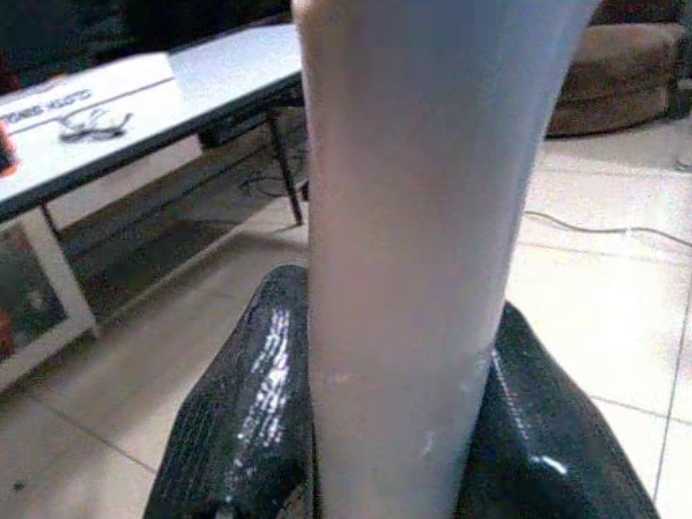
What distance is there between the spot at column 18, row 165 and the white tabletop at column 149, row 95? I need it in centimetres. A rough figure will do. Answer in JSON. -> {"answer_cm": 30}
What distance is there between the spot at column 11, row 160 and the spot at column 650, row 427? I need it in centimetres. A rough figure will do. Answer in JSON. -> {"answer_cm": 104}
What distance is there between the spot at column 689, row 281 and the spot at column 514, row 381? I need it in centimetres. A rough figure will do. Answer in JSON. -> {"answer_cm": 132}
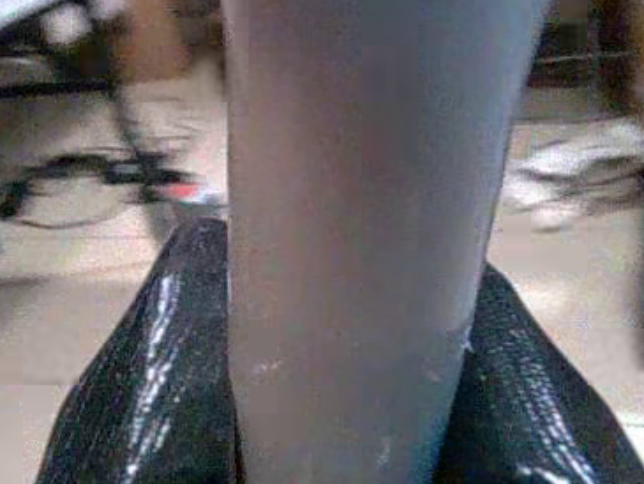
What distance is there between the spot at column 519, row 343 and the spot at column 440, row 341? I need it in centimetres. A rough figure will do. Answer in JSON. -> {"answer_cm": 1}
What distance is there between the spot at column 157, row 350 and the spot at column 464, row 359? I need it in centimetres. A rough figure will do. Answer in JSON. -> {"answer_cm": 3}
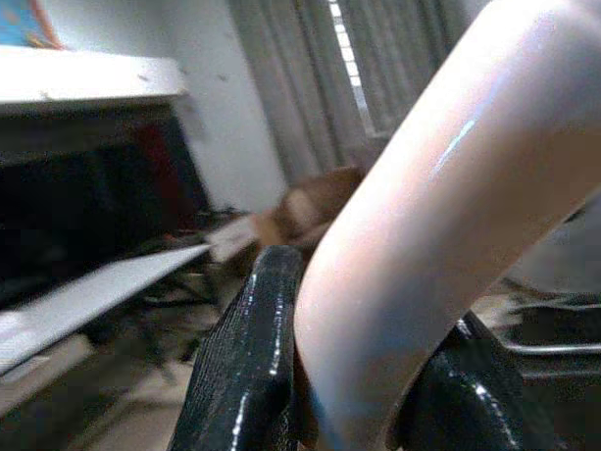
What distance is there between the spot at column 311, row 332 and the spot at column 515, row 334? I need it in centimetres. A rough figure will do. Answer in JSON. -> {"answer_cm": 97}
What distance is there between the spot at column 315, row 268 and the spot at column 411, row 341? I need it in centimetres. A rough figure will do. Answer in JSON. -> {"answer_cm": 2}
